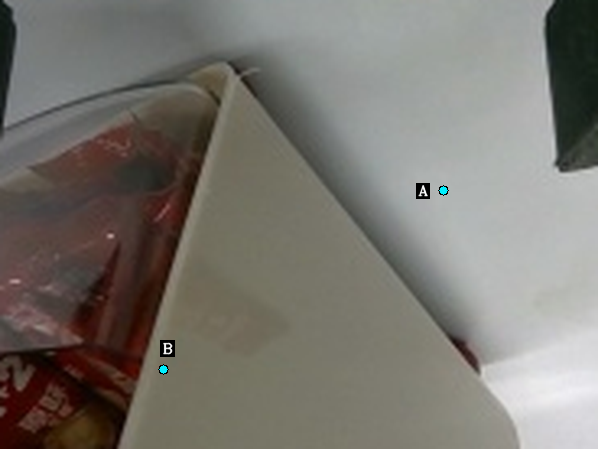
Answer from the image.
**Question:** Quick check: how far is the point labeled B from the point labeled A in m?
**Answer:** 0.11 meters.

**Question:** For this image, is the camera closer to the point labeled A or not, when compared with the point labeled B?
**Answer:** No.

